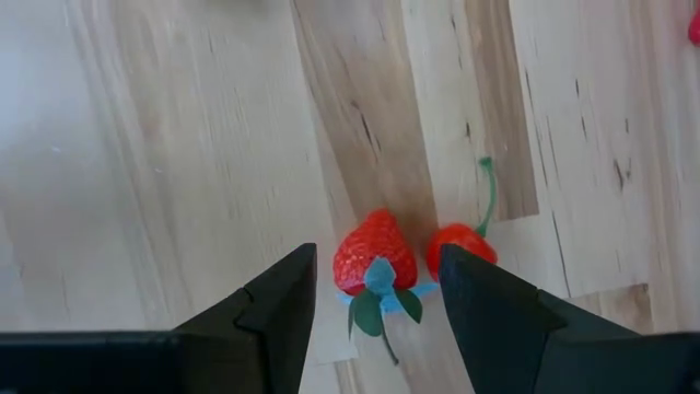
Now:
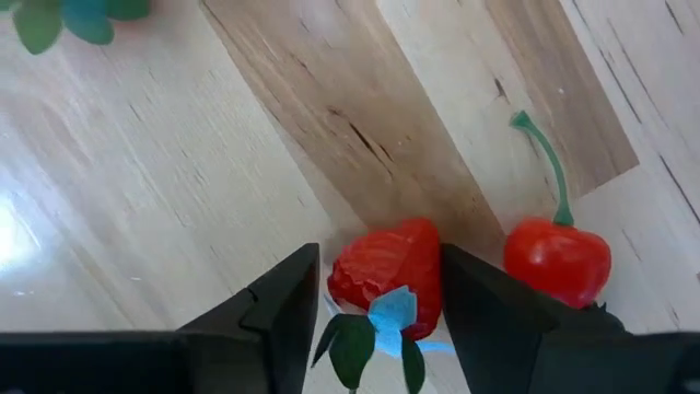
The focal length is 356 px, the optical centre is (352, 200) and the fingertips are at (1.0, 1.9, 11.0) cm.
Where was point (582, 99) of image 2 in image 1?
[516, 157]
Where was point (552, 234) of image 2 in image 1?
[467, 235]
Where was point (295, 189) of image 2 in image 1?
[307, 148]
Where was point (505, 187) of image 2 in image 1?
[450, 197]
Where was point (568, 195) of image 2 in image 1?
[490, 219]
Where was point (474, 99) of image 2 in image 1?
[449, 131]
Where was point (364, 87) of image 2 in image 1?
[380, 94]
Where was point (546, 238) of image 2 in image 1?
[463, 236]
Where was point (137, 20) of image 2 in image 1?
out of view
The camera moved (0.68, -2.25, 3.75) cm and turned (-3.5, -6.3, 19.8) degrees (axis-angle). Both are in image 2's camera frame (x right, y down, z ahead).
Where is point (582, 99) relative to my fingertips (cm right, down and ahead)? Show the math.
Match in image 1: (516, 157)
Lens distortion: small
Corrected for the turn = (516, 157) rotated by (3.5, 6.3, -19.8) degrees = (538, 68)
Shift in x = 538 - 582 = -44 px
Pixels from centre = 538 - 352 = 186 px
Depth = (focal length * move right - pixels from centre * move ahead) / shift = (356 * 0.68 - 186 * 3.75) / (-44) = (242.08 - 697.5) / (-44) = -455.42 / (-44) = 10.4 cm
Right of the camera = (x - centre x) * depth / focal length = (582 - 352) * 10.4 / 356 = 6.7 cm
Down from the camera = (y - centre y) * depth / focal length = (99 - 200) * 10.4 / 356 = -3.0 cm
From the fingertips = (right, down, depth) - fingertips = (6.7, -3.0, 10.4) - (1.0, 1.9, 11.0) = (5.7, -4.9, -0.6) cm
If I closed now, would that point be between the fingertips? no
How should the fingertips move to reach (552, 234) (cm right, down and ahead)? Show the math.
Match in image 1: (467, 235)
Lens distortion: small
Corrected for the turn = (467, 235) rotated by (3.5, 6.3, -19.8) degrees = (513, 165)
Shift in y = 165 - 234 = -69 px
Pixels from centre = 165 - 200 = -35 px
Depth = (focal length * move down - pixels from centre * move ahead) / shift = (356 * (-2.25) - (-35) * 3.75) / (-69) = (-801 - (-131.25)) / (-69) = -669.75 / (-69) = 9.7 cm
Right of the camera = (x - centre x) * depth / focal length = (552 - 352) * 9.7 / 356 = 5.4 cm
Down from the camera = (y - centre y) * depth / focal length = (234 - 200) * 9.7 / 356 = 0.9 cm
From the fingertips = (right, down, depth) - fingertips = (5.4, 0.9, 9.7) - (1.0, 1.9, 11.0) = (4.4, -1.0, -1.3) cm
If I closed now, would that point be between the fingertips? maybe
